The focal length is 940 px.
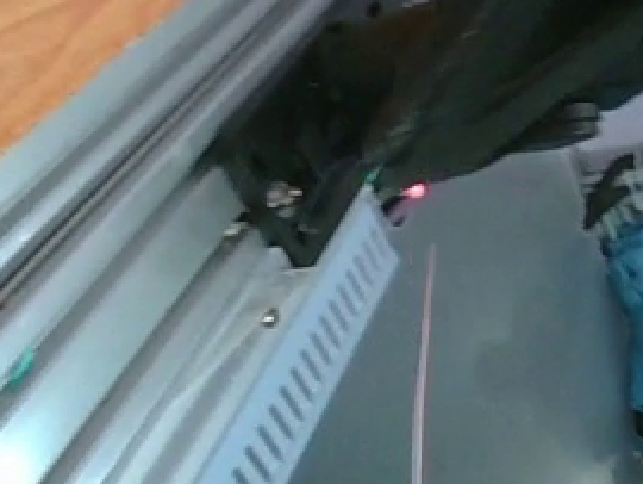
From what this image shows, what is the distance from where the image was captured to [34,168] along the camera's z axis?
30.2cm

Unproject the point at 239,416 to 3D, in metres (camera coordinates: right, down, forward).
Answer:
(-0.030, 0.066, 0.353)

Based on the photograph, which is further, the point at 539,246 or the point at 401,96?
the point at 539,246

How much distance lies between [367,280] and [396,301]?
3.1cm

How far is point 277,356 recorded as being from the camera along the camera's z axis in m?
0.377

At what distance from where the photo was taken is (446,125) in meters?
0.131

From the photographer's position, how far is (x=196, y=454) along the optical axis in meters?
0.331

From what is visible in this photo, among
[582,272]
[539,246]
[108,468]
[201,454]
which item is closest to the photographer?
[108,468]

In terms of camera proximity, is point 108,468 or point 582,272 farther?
point 582,272

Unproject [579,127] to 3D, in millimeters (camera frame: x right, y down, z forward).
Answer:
(102, -45, 362)

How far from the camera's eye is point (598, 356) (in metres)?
0.720

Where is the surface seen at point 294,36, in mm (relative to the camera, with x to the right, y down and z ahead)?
(-12, -93, 434)

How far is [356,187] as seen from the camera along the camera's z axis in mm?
432

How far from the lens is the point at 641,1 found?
15.0cm

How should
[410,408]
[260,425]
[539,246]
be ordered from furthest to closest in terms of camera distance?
1. [539,246]
2. [410,408]
3. [260,425]

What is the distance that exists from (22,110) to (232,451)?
0.140 metres

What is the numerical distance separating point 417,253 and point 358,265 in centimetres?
6.3

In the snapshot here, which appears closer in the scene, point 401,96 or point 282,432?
point 401,96

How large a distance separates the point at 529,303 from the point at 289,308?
0.274 metres

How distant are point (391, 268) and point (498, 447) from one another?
14.7 centimetres

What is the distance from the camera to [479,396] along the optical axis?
1.737 feet

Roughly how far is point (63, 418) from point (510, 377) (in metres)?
0.343

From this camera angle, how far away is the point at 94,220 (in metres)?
0.317
